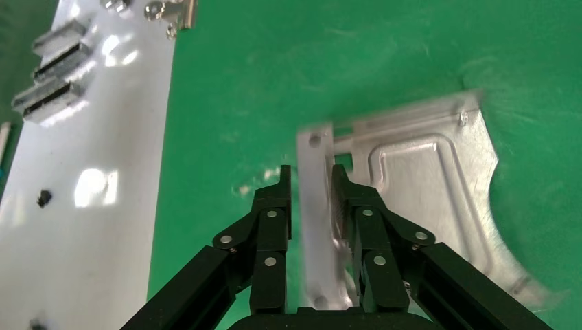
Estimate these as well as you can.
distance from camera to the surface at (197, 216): 236 millimeters
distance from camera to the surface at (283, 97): 245 millimeters
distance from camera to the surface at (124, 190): 423 millimeters
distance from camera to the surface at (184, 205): 243 millimeters
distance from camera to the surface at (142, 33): 520 millimeters
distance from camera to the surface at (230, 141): 248 millimeters
